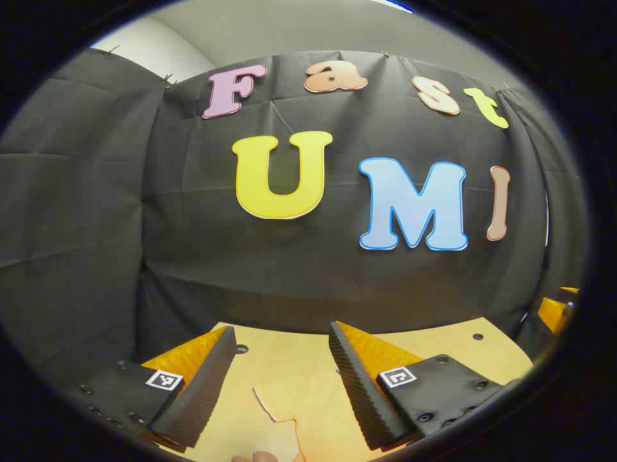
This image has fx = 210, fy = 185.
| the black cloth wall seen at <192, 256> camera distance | 702 mm |
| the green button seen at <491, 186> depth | Not in frame |
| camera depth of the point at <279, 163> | 667 mm |
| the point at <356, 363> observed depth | 76 mm |
